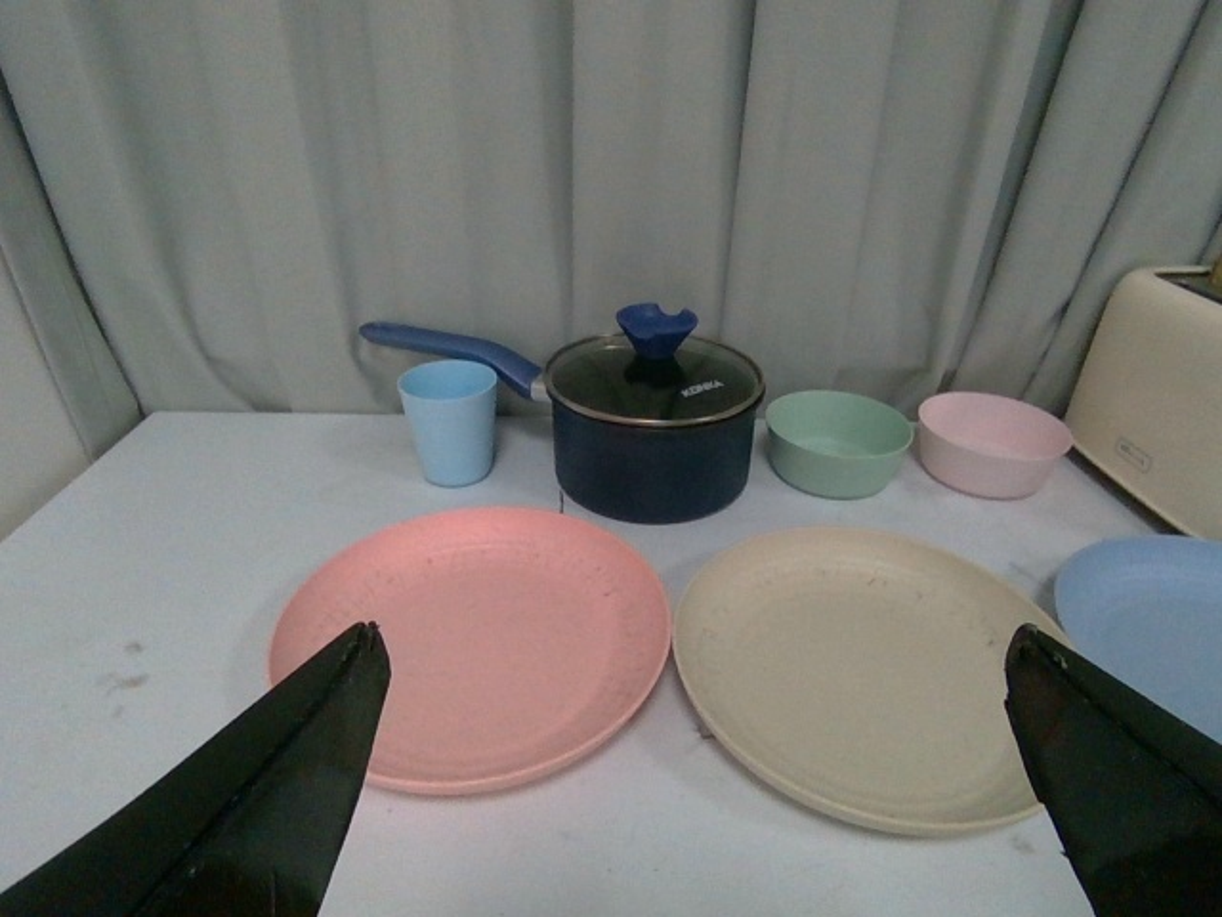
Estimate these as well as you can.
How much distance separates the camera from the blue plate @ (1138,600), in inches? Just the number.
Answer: 20.0
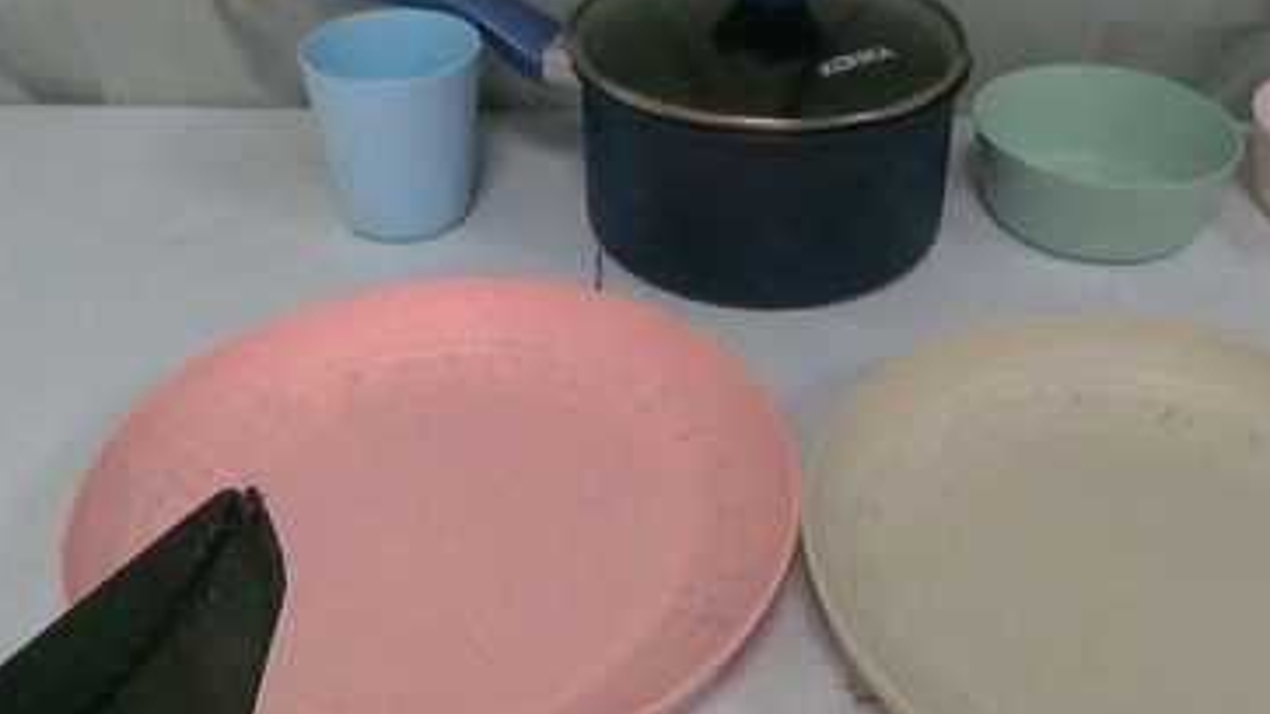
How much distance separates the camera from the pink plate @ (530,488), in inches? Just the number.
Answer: 19.1
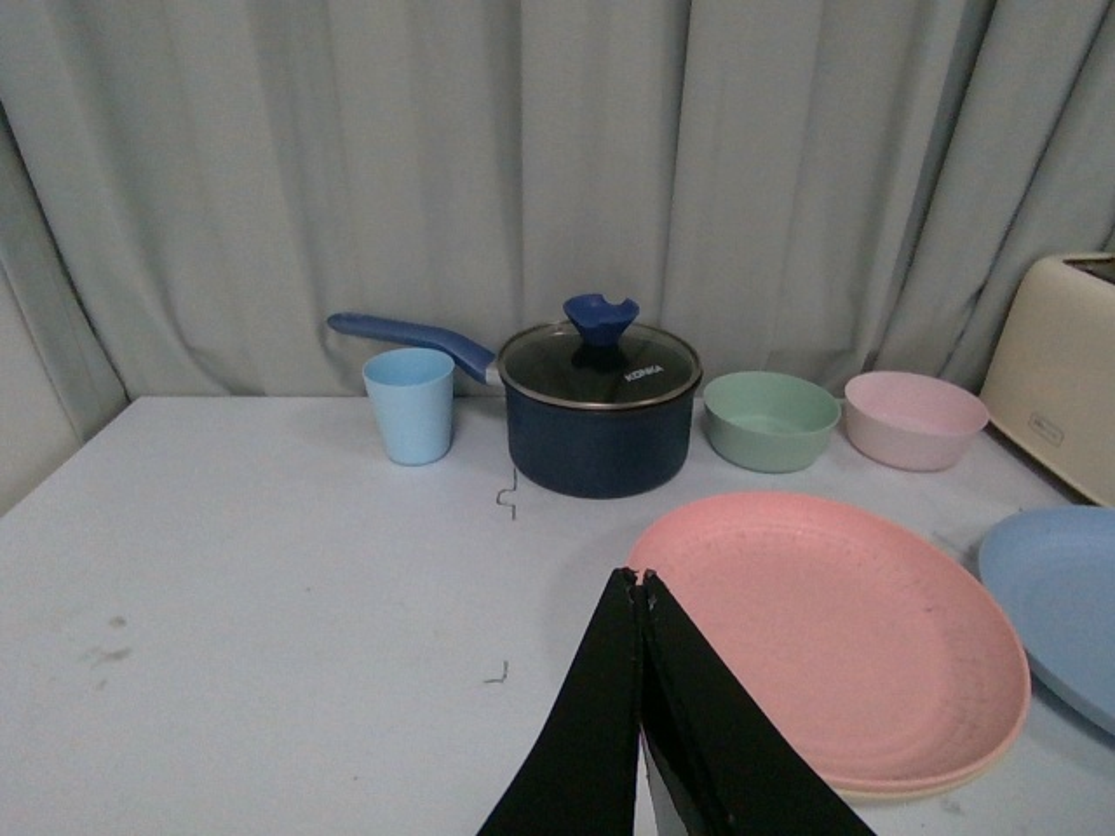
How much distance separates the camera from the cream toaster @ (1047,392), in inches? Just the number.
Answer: 23.2
